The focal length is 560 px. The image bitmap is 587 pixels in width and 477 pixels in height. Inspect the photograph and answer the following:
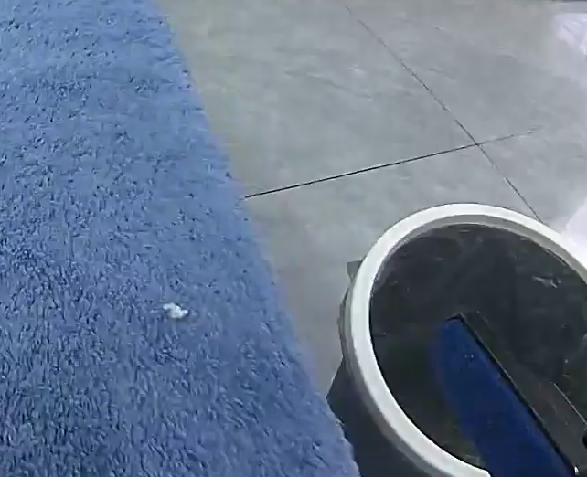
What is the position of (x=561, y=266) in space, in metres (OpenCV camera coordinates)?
(0.227, 0.030, 0.436)

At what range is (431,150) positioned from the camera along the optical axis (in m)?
1.020

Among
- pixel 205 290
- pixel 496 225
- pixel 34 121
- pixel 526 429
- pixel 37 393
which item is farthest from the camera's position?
pixel 496 225

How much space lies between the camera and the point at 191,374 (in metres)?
0.164

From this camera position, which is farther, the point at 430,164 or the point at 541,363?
the point at 430,164

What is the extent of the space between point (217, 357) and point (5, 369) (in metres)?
0.065

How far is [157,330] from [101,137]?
91 millimetres

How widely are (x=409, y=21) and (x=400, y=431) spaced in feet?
4.040

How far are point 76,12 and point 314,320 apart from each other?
542 millimetres

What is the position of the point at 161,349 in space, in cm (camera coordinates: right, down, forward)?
(-3.9, 3.5, 16.7)

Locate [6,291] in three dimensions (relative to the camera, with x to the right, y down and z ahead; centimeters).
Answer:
(-9.2, 2.0, 16.6)

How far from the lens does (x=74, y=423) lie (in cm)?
14.6

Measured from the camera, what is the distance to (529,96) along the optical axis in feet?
4.032

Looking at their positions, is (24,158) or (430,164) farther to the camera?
(430,164)

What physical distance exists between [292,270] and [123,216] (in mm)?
593

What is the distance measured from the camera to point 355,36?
48.56 inches

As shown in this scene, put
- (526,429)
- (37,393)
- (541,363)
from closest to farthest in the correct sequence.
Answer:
(526,429) → (37,393) → (541,363)

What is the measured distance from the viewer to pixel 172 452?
0.148 metres

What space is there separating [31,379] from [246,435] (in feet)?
0.214

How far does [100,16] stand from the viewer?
27.5cm

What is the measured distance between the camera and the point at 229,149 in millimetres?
913

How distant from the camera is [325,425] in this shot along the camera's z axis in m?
0.164

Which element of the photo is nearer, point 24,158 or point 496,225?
point 24,158
